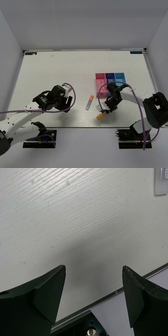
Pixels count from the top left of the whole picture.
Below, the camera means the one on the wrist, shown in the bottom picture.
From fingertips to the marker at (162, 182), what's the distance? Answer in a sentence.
The separation between the fingertips and the marker at (162, 182) measures 0.168 m.
